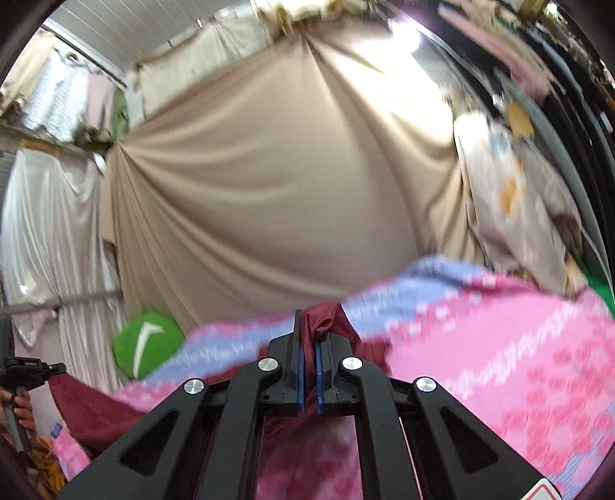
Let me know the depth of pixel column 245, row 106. 710 millimeters
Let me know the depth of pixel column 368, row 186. 742 millimeters
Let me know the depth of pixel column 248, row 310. 884 millimeters
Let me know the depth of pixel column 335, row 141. 720 millimeters
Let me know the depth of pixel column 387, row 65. 641 millimeters
